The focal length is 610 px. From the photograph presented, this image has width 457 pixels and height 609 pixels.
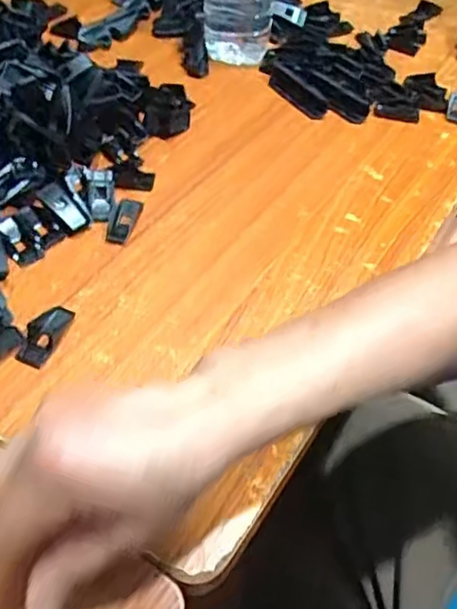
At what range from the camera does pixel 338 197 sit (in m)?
0.483

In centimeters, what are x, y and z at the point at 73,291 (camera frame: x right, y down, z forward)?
(-10.4, -1.0, 42.2)

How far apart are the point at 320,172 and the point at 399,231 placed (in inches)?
3.32

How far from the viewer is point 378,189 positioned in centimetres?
49.2

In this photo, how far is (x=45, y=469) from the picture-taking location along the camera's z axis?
0.866ft

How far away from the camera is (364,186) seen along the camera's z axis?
1.613 feet

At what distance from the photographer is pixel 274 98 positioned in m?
0.555

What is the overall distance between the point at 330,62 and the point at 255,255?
25.4cm

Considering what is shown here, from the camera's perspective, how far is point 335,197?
483mm

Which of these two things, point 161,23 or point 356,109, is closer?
point 356,109

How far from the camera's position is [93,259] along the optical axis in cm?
43.9

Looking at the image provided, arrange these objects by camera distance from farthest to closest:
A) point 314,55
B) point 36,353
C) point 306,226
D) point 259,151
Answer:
point 314,55, point 259,151, point 306,226, point 36,353

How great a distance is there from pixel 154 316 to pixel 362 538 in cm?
49.9

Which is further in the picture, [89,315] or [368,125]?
[368,125]

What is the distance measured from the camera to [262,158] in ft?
1.656

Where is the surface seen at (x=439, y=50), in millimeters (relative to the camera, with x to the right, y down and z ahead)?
(222, -268, 615)

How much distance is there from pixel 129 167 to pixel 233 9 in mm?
196

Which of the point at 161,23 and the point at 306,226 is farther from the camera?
the point at 161,23

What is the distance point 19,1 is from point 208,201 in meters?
0.321

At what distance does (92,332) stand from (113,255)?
6.6cm

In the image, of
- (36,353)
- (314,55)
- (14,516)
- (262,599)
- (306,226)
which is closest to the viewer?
(14,516)

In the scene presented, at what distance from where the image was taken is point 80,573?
280 mm

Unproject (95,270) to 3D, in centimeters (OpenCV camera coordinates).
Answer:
(-9.2, -2.4, 43.3)
